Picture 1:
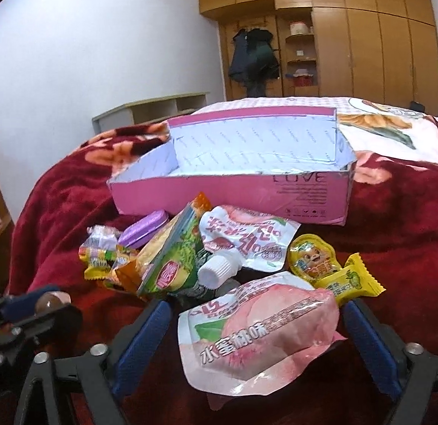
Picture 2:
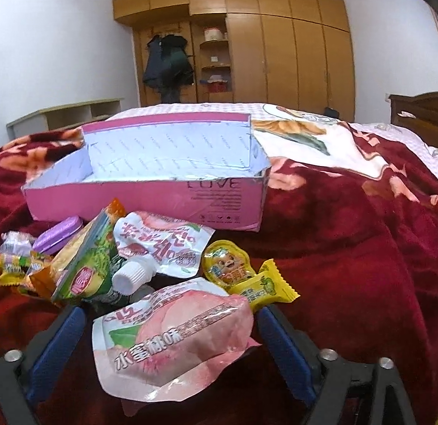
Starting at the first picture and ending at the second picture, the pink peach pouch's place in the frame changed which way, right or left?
Left

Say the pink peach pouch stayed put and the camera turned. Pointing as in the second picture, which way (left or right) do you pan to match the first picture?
Left

